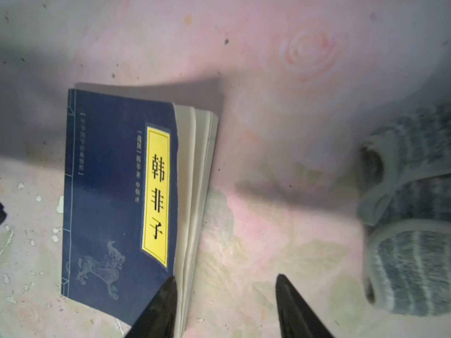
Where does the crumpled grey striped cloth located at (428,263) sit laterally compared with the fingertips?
Right: 12.8 centimetres
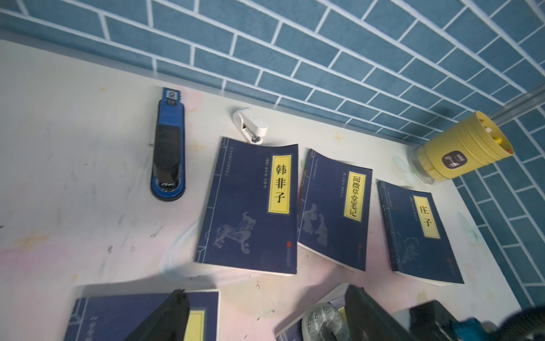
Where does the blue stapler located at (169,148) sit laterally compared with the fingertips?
Left: 10.9 centimetres
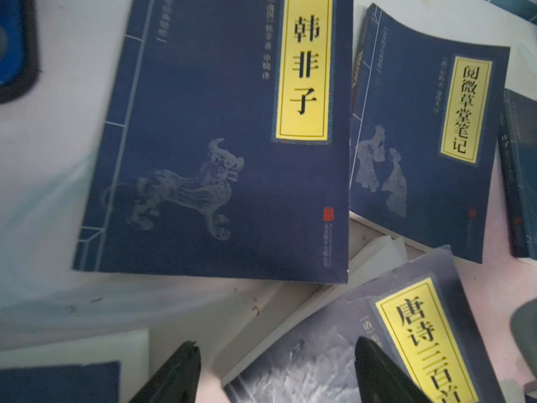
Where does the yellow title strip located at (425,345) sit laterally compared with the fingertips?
Right: 8.2 centimetres
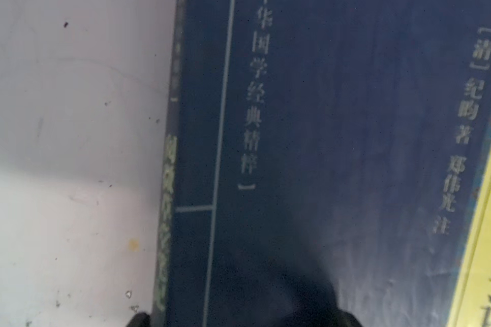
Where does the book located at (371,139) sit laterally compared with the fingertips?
Right: 3.5 centimetres
